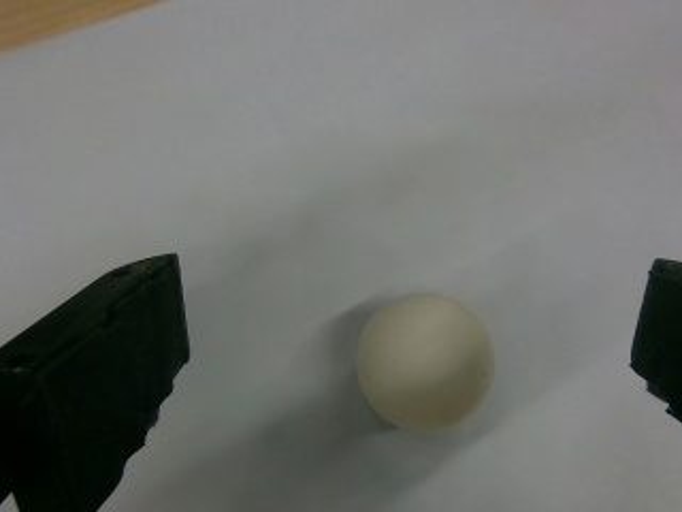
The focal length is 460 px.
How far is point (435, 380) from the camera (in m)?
0.120
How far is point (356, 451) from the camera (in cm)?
14.1
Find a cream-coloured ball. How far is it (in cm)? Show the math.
Pixel: (440, 357)
Edges: (356, 362), (493, 362)
Size in pixels = 493 - 356 = 137 px
Physical size ≈ 3.8 cm
Distance from the camera = focal length · physical size / size in pixels = 460 · 3.8 / 137 = 12.8 cm
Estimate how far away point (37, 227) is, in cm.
16.0
